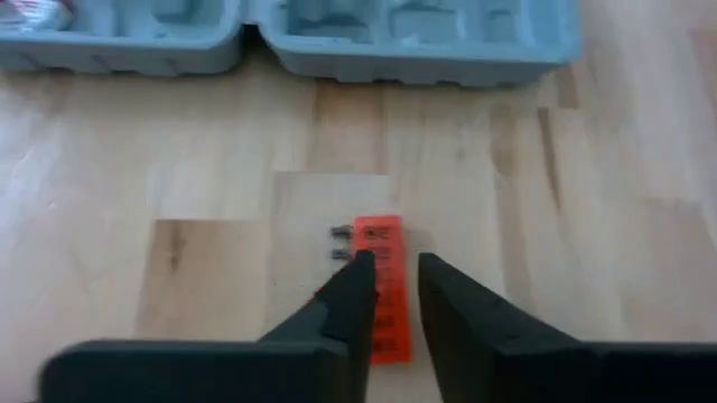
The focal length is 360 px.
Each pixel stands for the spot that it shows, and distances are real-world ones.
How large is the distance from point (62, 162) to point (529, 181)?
18.9 centimetres

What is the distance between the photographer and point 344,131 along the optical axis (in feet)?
0.503

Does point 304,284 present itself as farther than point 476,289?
Yes

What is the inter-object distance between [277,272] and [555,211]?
114mm

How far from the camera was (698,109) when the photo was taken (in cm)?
16.8

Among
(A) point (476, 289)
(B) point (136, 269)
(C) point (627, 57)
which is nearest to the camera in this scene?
(A) point (476, 289)

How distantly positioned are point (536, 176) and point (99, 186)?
0.176m

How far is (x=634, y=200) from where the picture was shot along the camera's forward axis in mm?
152

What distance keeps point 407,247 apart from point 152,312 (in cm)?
9.5

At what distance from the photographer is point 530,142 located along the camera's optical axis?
15.7cm

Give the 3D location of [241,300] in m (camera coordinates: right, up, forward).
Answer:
(-0.043, -0.035, 0.130)

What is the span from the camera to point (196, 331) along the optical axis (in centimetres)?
12.6

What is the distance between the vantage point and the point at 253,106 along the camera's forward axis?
6.08 inches

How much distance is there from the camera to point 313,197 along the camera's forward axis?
0.144 meters

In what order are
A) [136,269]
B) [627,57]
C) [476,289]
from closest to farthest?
[476,289], [136,269], [627,57]

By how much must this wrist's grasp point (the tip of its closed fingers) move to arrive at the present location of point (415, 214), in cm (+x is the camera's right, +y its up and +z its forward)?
(1.1, 1.5, 3.5)

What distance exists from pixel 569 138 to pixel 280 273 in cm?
13.6

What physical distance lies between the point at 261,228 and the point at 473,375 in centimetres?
9.7

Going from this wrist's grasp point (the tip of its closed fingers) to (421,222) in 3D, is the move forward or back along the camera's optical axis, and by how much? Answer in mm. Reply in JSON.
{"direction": "forward", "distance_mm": 34}

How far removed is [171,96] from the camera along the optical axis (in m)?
0.153

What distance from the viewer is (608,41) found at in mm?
177

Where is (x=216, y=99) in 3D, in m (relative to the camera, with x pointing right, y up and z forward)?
(-0.062, 0.045, 0.154)

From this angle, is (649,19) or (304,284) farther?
(649,19)

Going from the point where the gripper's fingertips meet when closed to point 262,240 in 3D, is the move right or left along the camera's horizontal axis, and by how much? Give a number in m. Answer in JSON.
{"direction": "left", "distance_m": 0.048}

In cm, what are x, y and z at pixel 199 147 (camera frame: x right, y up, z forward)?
(-6.6, 2.3, 14.7)

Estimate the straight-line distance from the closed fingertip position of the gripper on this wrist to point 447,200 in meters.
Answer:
0.049

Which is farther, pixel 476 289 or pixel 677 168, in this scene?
pixel 677 168
